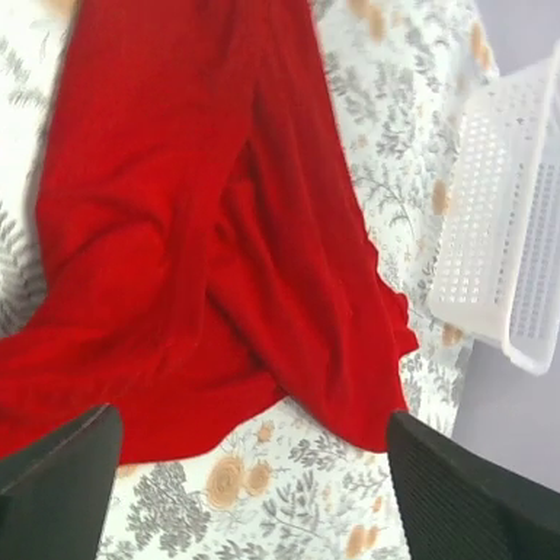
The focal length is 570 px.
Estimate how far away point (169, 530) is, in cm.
38.9
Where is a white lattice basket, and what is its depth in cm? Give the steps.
Position in the image: (524, 156)
Edge pixels: (489, 342), (540, 63)
Apparent size = sqrt((540 - 489)**2 + (342 - 63)**2) = 284 px
Real size ~ 30.2 cm
Depth = focal length * real size / apparent size = 570 * 30.2 / 284 = 60.6 cm
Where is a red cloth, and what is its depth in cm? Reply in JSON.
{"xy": [217, 290], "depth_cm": 37.2}
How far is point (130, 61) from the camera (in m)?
0.296
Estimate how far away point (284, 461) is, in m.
0.487
